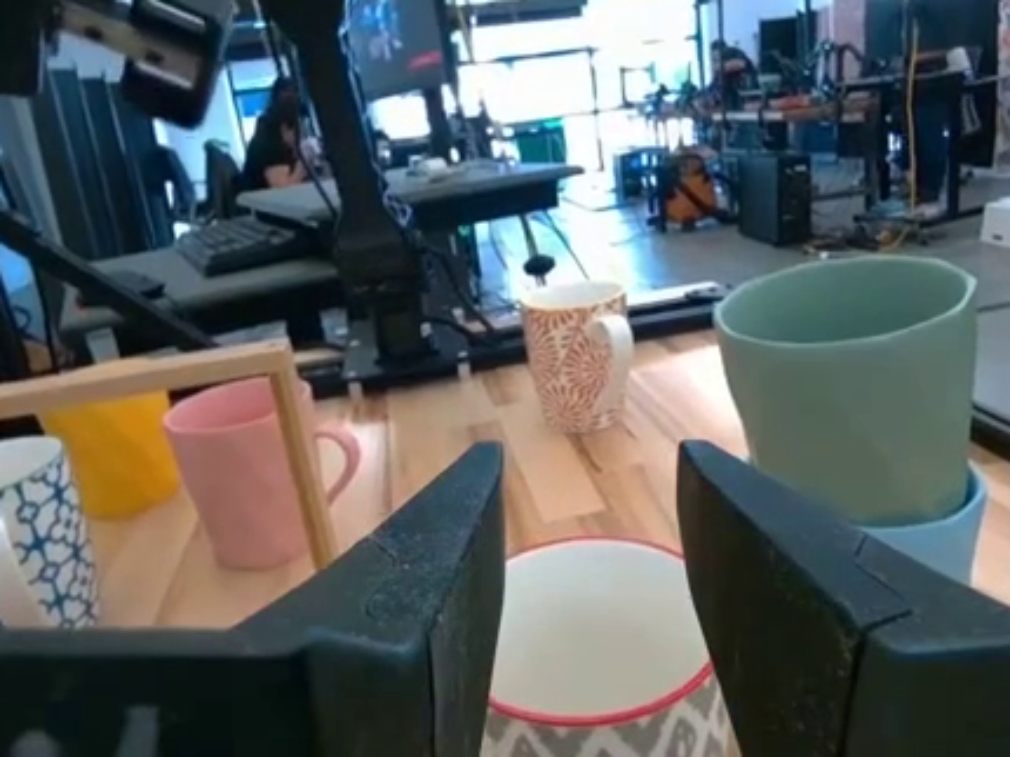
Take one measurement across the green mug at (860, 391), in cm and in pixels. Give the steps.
Physical span ≈ 7.9 cm
Edge pixels: (731, 391), (971, 391)
Span in pixels = 971 − 731 = 240 px
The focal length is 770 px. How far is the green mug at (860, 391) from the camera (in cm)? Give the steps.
Distance = focal length × physical span / span in pixels = 770 × 7.9 / 240 = 25.3 cm
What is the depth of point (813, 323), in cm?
31.2
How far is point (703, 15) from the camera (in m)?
5.122
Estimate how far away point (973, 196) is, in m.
4.645
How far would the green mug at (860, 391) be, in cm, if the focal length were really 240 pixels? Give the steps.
Distance = focal length × physical span / span in pixels = 240 × 7.9 / 240 = 7.9 cm
